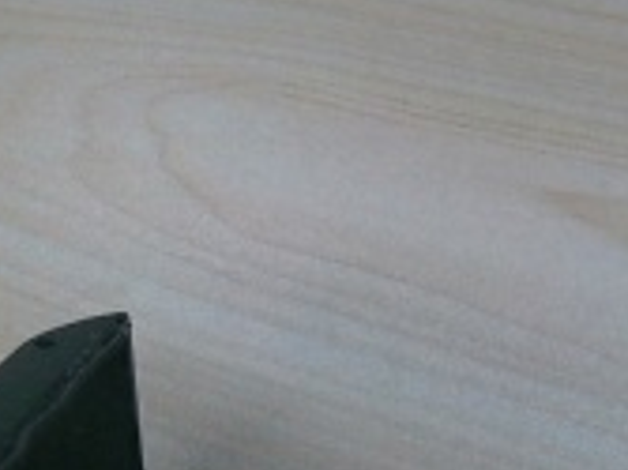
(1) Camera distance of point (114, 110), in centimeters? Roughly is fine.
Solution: 15 centimeters
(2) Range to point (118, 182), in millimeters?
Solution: 140 millimeters
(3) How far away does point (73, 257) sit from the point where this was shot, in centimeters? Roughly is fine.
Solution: 13 centimeters
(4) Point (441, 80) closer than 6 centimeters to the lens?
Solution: No
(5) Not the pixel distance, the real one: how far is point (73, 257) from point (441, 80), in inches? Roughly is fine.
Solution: 3 inches
